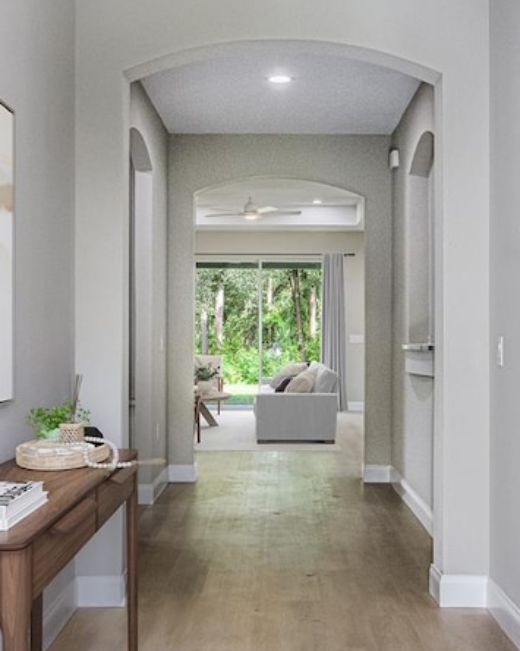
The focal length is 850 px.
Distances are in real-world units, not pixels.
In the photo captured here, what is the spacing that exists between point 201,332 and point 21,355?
1072 centimetres

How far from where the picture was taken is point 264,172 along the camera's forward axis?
21.8 ft

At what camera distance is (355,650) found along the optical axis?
3.02m

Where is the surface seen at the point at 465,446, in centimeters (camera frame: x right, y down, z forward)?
(88, 52, 358)

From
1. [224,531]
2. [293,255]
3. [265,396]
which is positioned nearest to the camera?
[224,531]

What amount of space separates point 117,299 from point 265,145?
3.39 meters

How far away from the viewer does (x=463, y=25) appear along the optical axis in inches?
144

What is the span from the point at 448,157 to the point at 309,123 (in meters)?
2.86

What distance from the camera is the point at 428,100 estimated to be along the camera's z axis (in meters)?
5.06

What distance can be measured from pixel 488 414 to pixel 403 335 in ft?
8.44

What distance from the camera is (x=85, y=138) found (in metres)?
3.63

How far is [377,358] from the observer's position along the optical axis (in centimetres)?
682

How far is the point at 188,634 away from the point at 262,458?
4.93 m

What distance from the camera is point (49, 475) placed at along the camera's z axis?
238 cm

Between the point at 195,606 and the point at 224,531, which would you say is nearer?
the point at 195,606

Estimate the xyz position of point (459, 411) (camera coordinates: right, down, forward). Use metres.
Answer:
(0.85, 0.37, 3.58)

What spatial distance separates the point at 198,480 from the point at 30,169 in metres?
4.30

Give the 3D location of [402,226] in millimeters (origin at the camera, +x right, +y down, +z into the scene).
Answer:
(1055, -730, 6297)

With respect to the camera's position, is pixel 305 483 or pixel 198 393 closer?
pixel 305 483

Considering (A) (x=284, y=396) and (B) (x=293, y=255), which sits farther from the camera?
(B) (x=293, y=255)

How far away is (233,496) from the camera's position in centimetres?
613

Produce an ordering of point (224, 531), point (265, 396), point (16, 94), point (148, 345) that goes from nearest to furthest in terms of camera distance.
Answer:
point (16, 94)
point (224, 531)
point (148, 345)
point (265, 396)

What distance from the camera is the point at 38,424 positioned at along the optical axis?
8.64 ft
